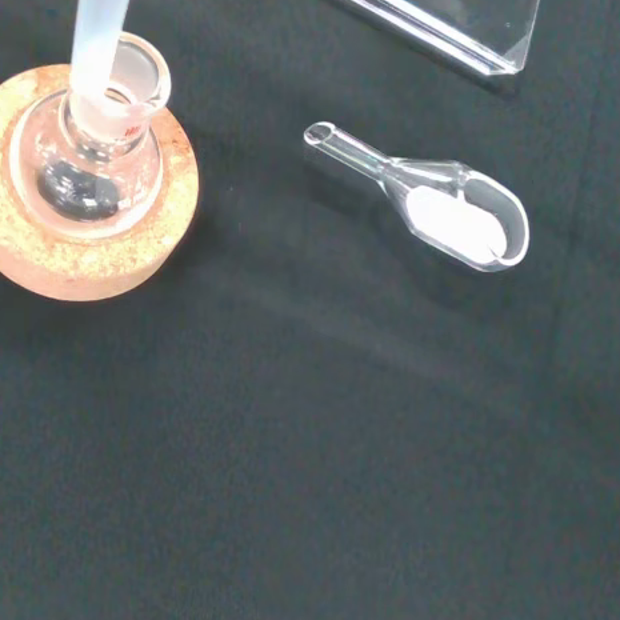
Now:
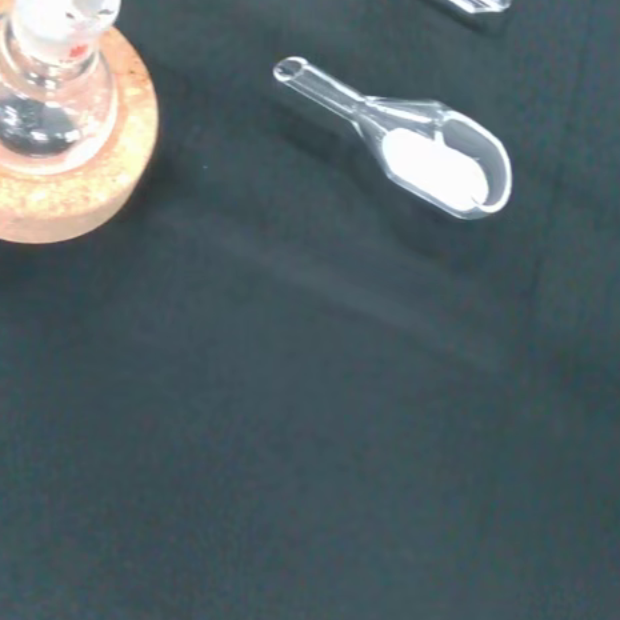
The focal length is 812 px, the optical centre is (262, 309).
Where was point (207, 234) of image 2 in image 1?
[241, 289]
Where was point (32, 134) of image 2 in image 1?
[84, 200]
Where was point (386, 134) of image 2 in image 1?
[409, 191]
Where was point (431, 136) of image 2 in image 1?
[453, 194]
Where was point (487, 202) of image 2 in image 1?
[506, 255]
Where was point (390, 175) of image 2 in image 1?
[413, 230]
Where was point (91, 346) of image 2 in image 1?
[133, 398]
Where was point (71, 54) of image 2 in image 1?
[125, 133]
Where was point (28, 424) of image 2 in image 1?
[75, 474]
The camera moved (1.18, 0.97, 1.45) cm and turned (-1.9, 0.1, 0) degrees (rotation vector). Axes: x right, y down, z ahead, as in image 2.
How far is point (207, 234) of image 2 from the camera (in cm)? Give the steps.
In image 1: (241, 289)
Lens distortion: small
Corrected for the turn = (241, 289) rotated by (1.9, -0.1, 0) degrees = (240, 262)
Disparity in x = 240 − 207 = 33 px
Pixels from centre = 240 − 262 = -22 px
Depth = (focal length × move right − pixels from centre × move ahead) / disparity = (812 × 1.18 − (-22) × 1.45) / 33 = (958.16 − (-31.9)) / 33 = 990.06 / 33 = 30.0 cm
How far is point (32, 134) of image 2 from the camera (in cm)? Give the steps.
In image 1: (84, 200)
Lens distortion: small
Corrected for the turn = (84, 200) rotated by (1.9, -0.1, 0) degrees = (82, 172)
Disparity in x = 82 − 32 = 50 px
Pixels from centre = 82 − 262 = -180 px
Depth = (focal length × move right − pixels from centre × move ahead) / disparity = (812 × 1.18 − (-180) × 1.45) / 50 = (958.16 − (-261)) / 50 = 1219.16 / 50 = 24.4 cm
